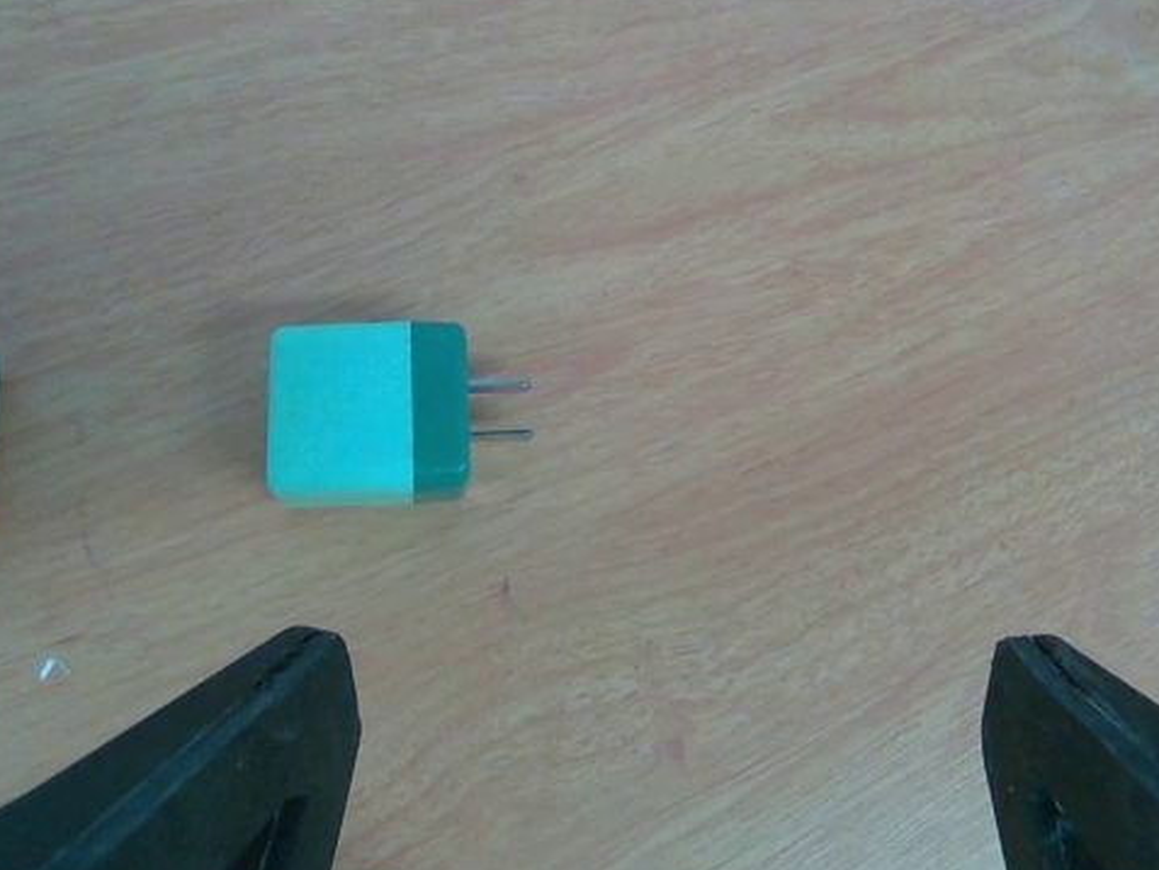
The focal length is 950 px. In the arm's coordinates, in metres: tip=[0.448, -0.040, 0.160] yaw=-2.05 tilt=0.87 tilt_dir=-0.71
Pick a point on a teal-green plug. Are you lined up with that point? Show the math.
Teal-green plug: pixel (368, 397)
Going straight down, the gripper lands at: (508, 713)
Error right in the picture ≈ -0.041 m
Error up in the picture ≈ 0.066 m
Picture right, in the arm's axes = (cos(yaw), sin(yaw)) = (cos(-2.05), sin(-2.05)) = (-0.461, -0.887)
Picture up, in the arm's axes = (-sin(yaw), cos(yaw)) = (0.887, -0.461)
Move = error right * picture right + error up * picture up = -0.041 * (-0.461, -0.887) + 0.066 * (0.887, -0.461) = (0.077, 0.006) m
Goal = tip + move = (0.448, -0.040) + (0.077, 0.006) = (0.525, -0.034) m
Distance to move = sqrt(0.077^2 + 0.006^2) = 0.077 m
Lined up (within 0.02 m)? 0.077 >= 0.02, so no
